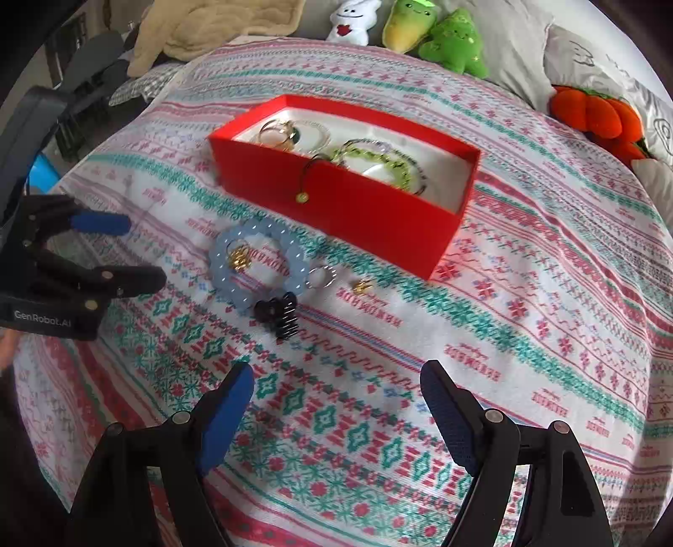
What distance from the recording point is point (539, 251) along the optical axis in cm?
16.3

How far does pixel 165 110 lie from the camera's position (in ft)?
0.84

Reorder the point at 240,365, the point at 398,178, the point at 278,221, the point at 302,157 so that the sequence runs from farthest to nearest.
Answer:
the point at 278,221
the point at 398,178
the point at 302,157
the point at 240,365

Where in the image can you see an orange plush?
[597,118]

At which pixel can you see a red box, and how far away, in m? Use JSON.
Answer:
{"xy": [336, 206], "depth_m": 0.145}

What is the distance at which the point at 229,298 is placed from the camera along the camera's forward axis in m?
0.15

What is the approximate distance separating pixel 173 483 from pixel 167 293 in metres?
0.14

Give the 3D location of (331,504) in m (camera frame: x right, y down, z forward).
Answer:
(-0.003, 0.092, 0.087)

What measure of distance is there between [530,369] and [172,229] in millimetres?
276

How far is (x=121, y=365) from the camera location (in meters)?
0.11

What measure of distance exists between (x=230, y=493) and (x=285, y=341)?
88 mm

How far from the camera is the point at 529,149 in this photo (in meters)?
0.24

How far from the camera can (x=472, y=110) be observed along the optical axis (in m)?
0.26

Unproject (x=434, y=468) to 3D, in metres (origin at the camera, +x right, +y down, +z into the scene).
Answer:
(0.049, 0.087, 0.103)

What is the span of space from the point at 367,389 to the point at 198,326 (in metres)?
0.10

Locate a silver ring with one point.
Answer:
(321, 277)

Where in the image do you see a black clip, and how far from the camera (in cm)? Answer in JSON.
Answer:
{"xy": [279, 316], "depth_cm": 13.9}

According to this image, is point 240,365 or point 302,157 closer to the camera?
point 240,365

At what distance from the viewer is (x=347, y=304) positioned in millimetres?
148

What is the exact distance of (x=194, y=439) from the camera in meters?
0.06

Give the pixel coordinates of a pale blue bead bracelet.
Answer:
(256,264)

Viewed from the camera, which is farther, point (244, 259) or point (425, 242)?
point (244, 259)
